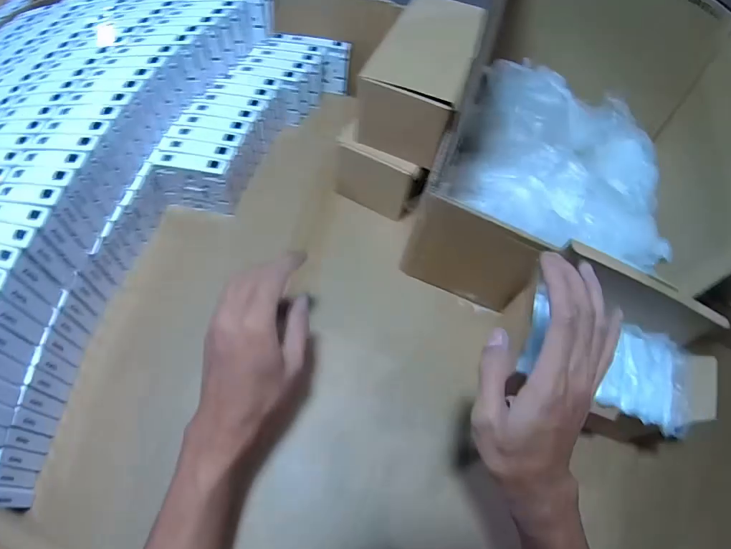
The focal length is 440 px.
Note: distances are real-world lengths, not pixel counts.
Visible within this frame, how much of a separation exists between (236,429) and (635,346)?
1.335ft

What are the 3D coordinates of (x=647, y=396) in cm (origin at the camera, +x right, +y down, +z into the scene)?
(30.2, 11.4, 38.2)

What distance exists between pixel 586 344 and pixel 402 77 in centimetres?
28.8

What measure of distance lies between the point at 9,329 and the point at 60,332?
0.271ft

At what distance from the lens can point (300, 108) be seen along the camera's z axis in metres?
0.58

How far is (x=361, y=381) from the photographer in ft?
1.49

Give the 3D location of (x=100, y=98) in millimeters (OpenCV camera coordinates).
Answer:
(-264, -193, 375)

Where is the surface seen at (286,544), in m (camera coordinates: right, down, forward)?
(-0.068, 0.256, 0.361)

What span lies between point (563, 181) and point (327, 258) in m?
0.29

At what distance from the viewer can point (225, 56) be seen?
0.50 m

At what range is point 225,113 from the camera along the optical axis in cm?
49.1

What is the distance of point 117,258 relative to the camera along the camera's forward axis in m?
0.44

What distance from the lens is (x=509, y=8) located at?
17.94 inches

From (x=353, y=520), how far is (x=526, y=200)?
1.167 ft

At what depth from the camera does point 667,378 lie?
392mm

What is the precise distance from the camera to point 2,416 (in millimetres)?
287

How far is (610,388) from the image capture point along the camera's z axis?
388 mm

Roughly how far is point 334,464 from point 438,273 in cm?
23.2
